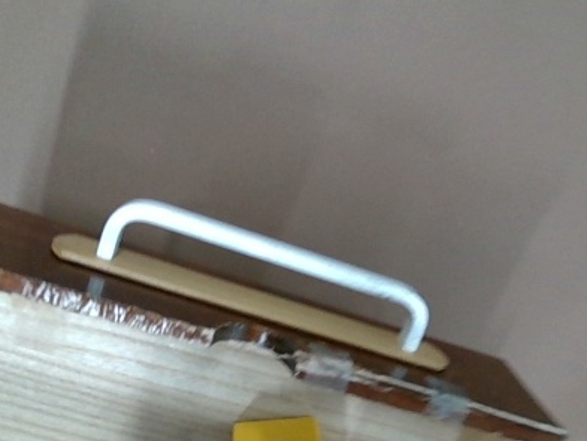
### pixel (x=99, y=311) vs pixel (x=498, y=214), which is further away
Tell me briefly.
Seen from the camera, of pixel (x=99, y=311) and pixel (x=498, y=214) the further one is pixel (x=498, y=214).

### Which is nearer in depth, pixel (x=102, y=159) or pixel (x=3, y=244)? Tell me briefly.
For pixel (x=102, y=159) versus pixel (x=3, y=244), closer to the camera is pixel (x=3, y=244).

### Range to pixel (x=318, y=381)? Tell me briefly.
From the viewpoint of this photo, pixel (x=318, y=381) is 25.4 cm away.

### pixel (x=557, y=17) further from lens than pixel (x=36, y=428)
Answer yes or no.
yes

